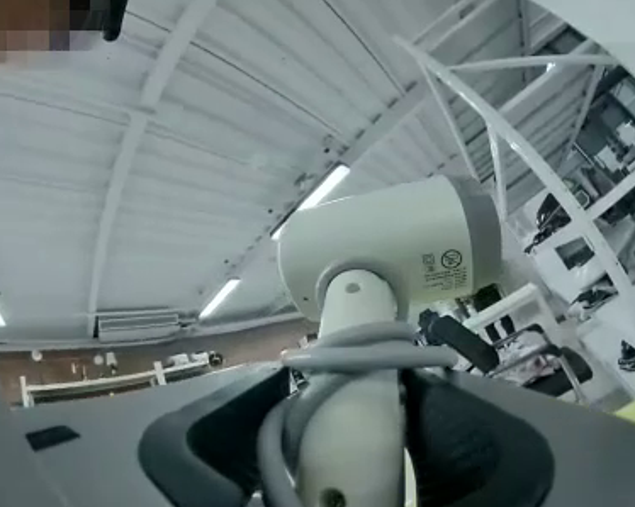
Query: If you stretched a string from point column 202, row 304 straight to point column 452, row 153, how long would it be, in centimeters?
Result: Roughly 504.3 cm.
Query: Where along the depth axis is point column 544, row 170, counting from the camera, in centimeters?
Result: About 53.7 cm from the camera.
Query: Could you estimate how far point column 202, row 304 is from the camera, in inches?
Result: The depth is 181.3 in.
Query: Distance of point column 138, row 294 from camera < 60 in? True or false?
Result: false
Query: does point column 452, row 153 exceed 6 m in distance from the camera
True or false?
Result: false
